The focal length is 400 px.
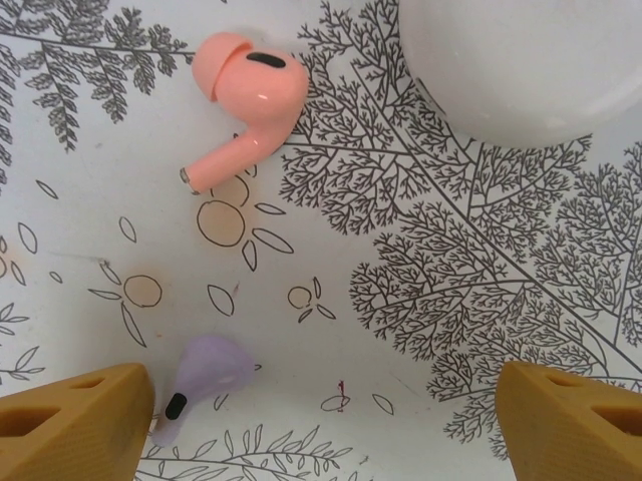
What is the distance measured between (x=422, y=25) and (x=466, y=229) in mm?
45

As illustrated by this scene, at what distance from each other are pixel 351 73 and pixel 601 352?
92mm

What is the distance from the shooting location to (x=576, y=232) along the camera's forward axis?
0.302 feet

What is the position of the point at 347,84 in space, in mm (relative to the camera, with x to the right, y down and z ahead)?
(5, -32, 82)

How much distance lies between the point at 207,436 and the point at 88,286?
0.154 ft

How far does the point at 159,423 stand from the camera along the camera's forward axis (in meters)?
0.098

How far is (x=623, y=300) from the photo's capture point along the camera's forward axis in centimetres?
9.6

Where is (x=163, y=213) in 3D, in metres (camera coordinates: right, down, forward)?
(-0.035, -0.006, 0.087)

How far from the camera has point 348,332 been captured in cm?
9.5

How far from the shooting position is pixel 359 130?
0.278ft

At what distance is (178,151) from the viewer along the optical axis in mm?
84

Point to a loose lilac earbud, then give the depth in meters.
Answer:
(199, 381), 0.095 meters

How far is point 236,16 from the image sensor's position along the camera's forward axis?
7.9 centimetres

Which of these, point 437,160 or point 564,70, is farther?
point 437,160

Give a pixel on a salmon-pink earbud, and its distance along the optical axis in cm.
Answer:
(251, 95), 6.9 cm

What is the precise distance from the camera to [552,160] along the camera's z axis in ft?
0.288

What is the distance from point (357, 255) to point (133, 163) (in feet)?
0.173

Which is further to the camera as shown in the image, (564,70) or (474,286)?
(474,286)
